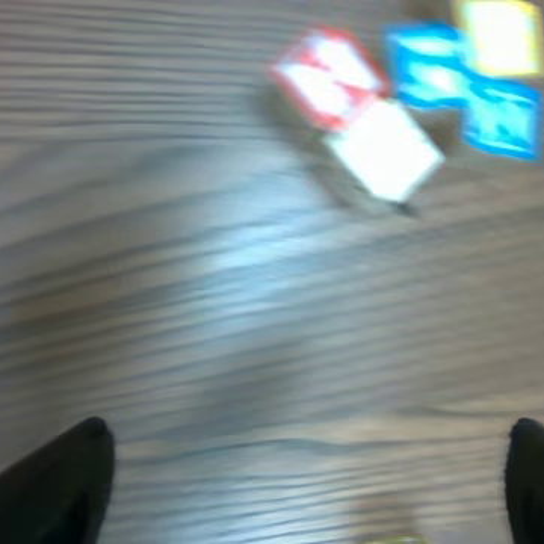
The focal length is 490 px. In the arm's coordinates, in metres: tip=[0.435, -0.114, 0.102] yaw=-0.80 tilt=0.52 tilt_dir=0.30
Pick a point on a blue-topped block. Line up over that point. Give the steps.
Blue-topped block: at (503, 115)
Spot straight below the gripper: (232, 356)
Gap right in the picture ≈ 0.104 m
Gap up in the picture ≈ 0.098 m
Picture right, in the arm's axes = (cos(yaw), sin(yaw)) = (cos(-0.80), sin(-0.80)) = (0.697, -0.717)
Picture up, in the arm's axes = (-sin(yaw), cos(yaw)) = (0.717, 0.697)
Move = gap right × picture right + gap up × picture up = 0.104 × (0.697, -0.717) + 0.098 × (0.717, 0.697) = (0.143, -0.006) m
Goal = tip + move = (0.435, -0.114) + (0.143, -0.006) = (0.578, -0.120) m
Distance to move = √(0.143² + (-0.006)²) = 0.143 m
Lined up before the move (within 0.02 m)? 0.143 ≥ 0.02, so no
